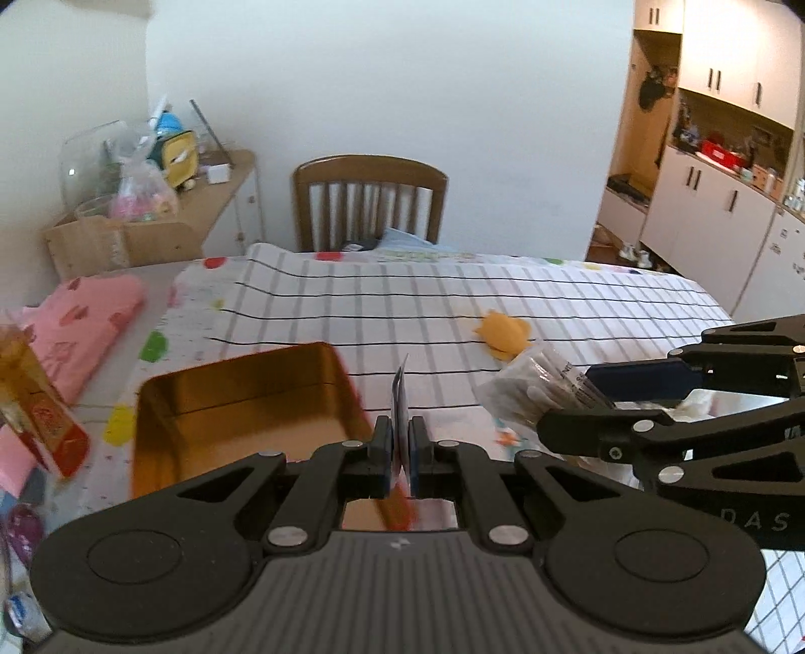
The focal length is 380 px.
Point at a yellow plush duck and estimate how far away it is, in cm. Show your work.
Position in the image: (507, 334)
Edge pixels: (488, 347), (520, 318)
Size in the image = √((520 − 488)² + (347 − 318)²) = 43 px
True size ≈ 5.2 cm
Distance = focal length × true size / size in the image = 380 × 5.2 / 43 = 46.0 cm
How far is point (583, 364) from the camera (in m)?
0.424
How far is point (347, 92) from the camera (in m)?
0.953
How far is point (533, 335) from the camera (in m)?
0.461
